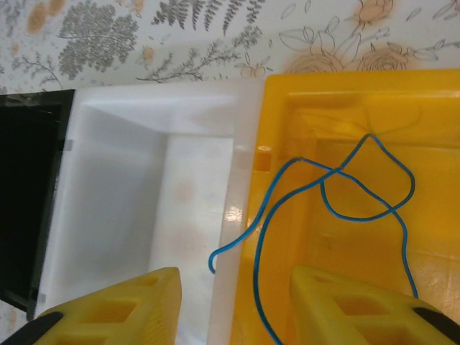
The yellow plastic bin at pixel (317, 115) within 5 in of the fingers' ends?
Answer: Yes
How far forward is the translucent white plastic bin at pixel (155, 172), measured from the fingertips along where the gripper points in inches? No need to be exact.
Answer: 5 in
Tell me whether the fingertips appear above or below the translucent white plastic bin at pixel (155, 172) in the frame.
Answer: Below
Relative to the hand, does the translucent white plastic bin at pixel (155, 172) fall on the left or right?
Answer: Left
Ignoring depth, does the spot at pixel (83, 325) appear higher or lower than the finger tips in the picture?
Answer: Lower
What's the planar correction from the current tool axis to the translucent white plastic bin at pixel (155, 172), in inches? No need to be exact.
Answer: Left: 2 in and down: 1 in
